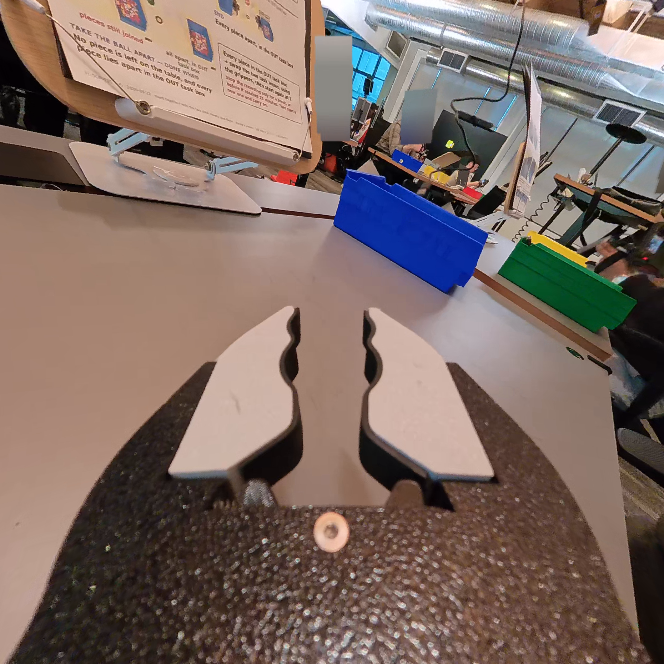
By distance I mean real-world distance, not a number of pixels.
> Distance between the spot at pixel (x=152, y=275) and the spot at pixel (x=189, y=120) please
Around 16.9 cm
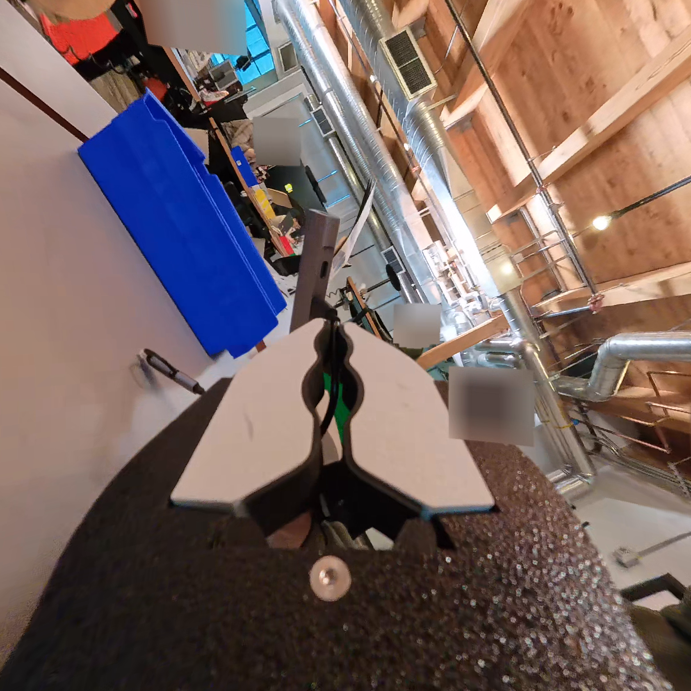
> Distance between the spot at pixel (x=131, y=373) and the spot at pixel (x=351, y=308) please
Around 313.5 cm
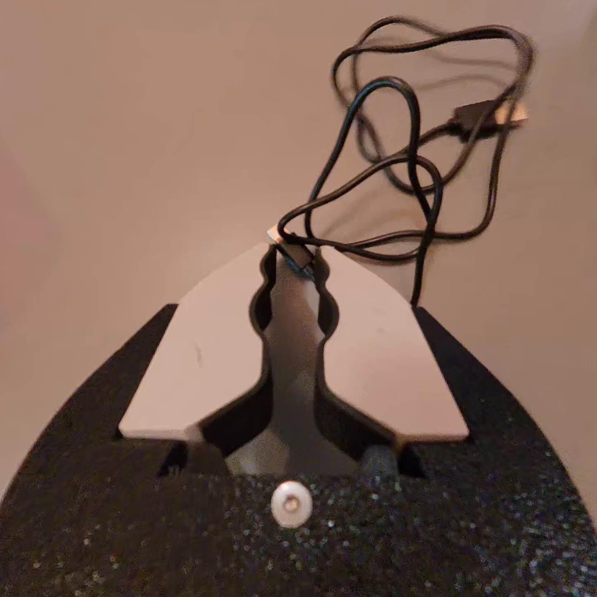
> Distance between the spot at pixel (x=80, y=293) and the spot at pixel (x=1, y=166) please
Around 9.1 cm
